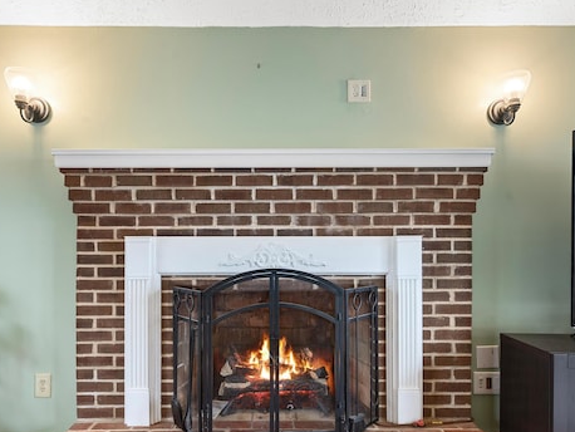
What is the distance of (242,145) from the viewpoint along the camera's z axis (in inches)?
90.6

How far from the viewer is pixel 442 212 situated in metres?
2.28

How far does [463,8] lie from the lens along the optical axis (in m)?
2.27

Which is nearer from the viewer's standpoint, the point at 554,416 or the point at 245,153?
the point at 554,416

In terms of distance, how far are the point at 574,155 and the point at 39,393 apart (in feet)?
8.67

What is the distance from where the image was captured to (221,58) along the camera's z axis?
232cm

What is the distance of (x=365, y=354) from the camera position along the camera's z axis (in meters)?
2.15

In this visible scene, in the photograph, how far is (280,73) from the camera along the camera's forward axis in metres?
2.33

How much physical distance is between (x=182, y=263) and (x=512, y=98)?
1724 millimetres

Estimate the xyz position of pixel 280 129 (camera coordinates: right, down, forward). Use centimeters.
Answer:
(-4, -42, 232)

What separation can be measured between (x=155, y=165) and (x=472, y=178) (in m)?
1.50

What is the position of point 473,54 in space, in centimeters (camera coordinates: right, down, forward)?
(91, -78, 239)

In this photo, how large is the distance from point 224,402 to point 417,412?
92cm

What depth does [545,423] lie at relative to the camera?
1.79 meters

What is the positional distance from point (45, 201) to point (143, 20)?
100 cm

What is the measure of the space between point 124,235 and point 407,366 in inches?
58.7

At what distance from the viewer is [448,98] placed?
237 centimetres

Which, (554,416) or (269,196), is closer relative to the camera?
(554,416)

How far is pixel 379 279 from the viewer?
2262 mm

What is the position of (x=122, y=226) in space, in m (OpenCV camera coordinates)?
(-0.80, 0.05, 2.21)
